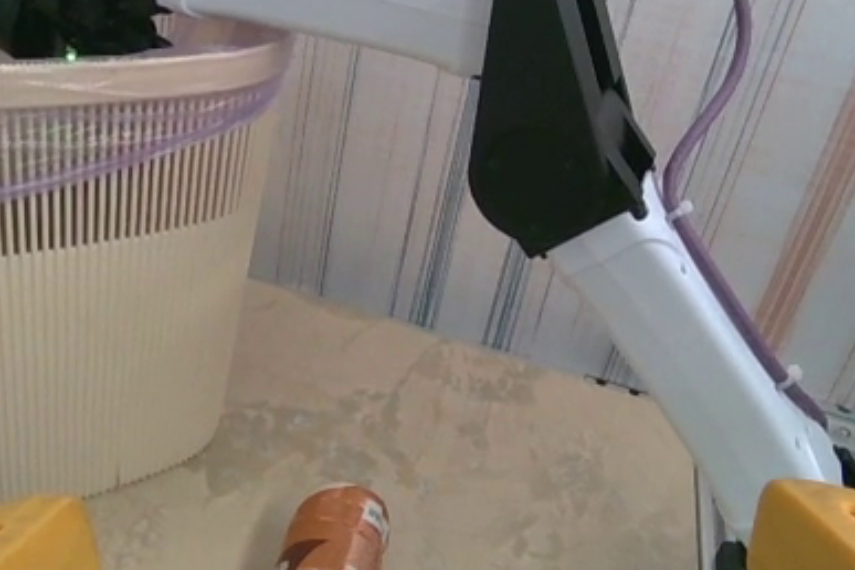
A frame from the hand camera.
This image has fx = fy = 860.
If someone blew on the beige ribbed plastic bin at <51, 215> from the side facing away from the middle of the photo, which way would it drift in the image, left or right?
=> right
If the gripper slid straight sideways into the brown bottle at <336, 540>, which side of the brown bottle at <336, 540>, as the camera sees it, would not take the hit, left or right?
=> left
